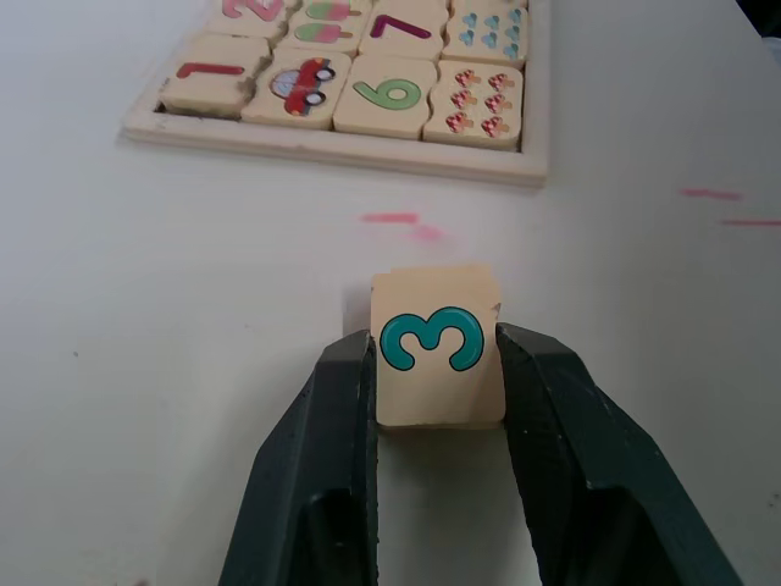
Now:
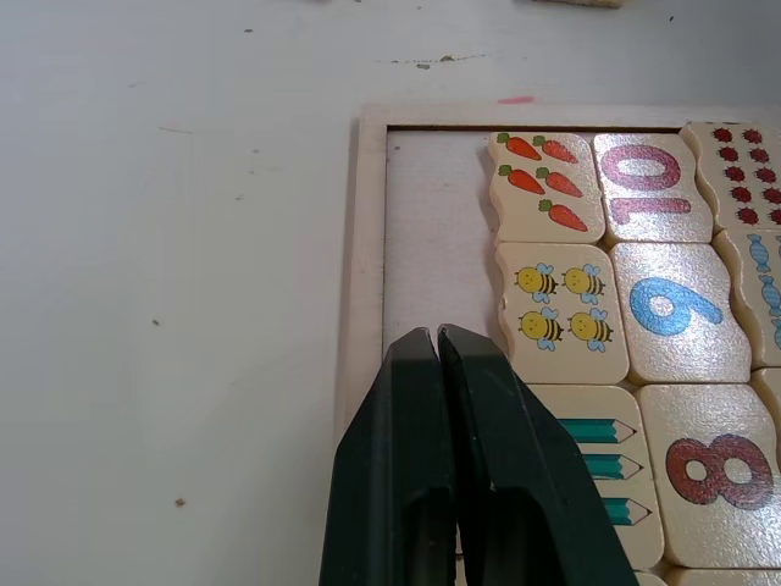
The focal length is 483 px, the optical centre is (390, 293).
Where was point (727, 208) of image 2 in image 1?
out of view
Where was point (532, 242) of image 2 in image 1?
out of view
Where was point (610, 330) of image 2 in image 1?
out of view
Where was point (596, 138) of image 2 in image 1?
out of view
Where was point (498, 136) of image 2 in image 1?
out of view
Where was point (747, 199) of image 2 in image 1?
out of view
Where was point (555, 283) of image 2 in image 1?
out of view
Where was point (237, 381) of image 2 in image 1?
out of view
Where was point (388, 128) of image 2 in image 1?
out of view
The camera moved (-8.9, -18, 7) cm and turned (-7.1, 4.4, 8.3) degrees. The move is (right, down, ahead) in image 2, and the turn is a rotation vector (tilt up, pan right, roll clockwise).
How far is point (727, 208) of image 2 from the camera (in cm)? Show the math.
Same point in image 1: out of view, so can't triangulate
Depth by eye: about 12.5 cm
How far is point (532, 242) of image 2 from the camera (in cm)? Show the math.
Same point in image 1: out of view, so can't triangulate
Depth by eye: about 12.1 cm
